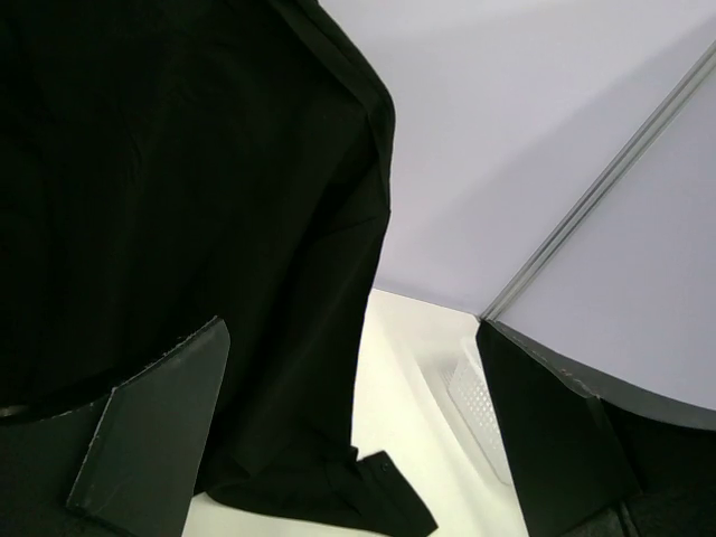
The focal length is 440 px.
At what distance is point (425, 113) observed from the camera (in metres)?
0.79

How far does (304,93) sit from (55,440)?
225mm

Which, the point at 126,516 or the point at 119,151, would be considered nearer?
the point at 126,516

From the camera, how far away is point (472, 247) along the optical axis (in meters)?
1.04

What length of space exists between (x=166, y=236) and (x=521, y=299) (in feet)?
3.34

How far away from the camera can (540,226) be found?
1058 millimetres

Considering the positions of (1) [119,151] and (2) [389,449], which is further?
(2) [389,449]

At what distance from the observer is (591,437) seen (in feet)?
0.26

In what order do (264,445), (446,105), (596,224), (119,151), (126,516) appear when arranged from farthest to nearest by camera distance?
1. (596,224)
2. (446,105)
3. (264,445)
4. (119,151)
5. (126,516)

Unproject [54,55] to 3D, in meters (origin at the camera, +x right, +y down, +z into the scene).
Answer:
(-0.147, -0.104, 0.207)

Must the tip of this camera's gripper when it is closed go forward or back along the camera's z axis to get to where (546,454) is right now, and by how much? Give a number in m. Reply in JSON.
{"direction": "back", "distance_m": 0.053}

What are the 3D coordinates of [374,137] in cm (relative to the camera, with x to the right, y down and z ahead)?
(0.9, -8.5, 27.2)

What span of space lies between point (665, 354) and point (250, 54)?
3.025 feet

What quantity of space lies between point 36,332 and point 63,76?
0.536 ft

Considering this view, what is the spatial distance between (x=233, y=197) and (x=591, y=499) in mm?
246

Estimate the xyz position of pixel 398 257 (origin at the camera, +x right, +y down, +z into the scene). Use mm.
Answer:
(89, -33, 992)

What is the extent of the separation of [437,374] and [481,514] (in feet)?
0.89

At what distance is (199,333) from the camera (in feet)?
0.41

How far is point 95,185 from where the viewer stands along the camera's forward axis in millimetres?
234

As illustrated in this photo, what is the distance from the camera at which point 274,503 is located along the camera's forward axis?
1.529ft

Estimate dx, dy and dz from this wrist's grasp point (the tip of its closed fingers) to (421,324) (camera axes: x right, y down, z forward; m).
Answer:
(0.137, 0.096, 0.814)

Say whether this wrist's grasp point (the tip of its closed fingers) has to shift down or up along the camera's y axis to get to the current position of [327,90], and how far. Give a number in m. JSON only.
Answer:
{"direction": "up", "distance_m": 0.125}

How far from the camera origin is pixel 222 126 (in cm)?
24.3

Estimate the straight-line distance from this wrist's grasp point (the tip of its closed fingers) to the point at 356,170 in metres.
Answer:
0.16

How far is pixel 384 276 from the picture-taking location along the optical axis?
1.02 metres

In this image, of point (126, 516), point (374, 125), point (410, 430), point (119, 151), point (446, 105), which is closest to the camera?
point (126, 516)

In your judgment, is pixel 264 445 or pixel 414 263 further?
pixel 414 263
